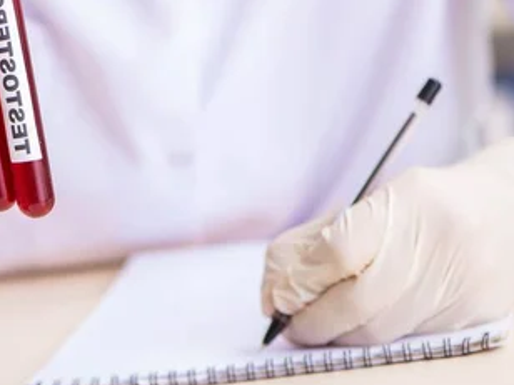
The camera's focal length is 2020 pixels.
### Depth of the spiral binding wire from the viewer in cm? No need to be exact. Number only.
81

### the depth at the red blood sample at 7,37 in cm? No need to be exact. Number only.
72

### If you stretched a string from the black pen at 376,172 straight to the spiral binding wire at 267,369, how long would it be in cm? No need to be exact. Number only.
11

### The spiral notebook is how far from the camera in cm? No need to be exact. Number only.
86

### Could you estimate how far the white latex glove at 433,249 is from the camera in cm? No need to be exact. Number only.
85

### distance from camera to point 321,300 in cm? No need to be exact. Number only.
83

